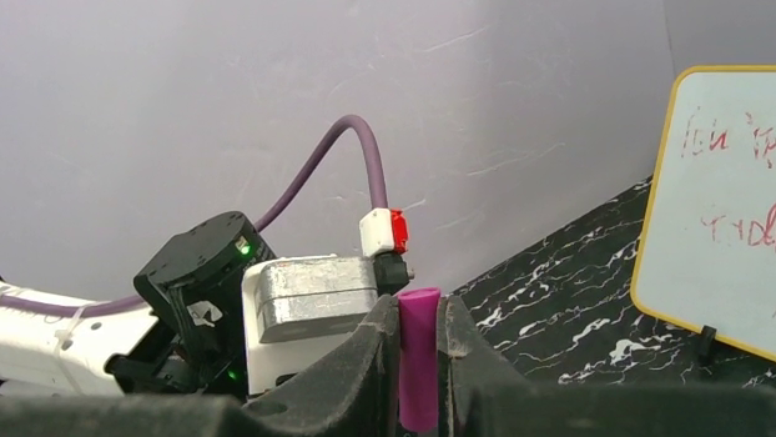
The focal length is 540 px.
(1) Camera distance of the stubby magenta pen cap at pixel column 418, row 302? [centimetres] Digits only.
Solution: 13.8
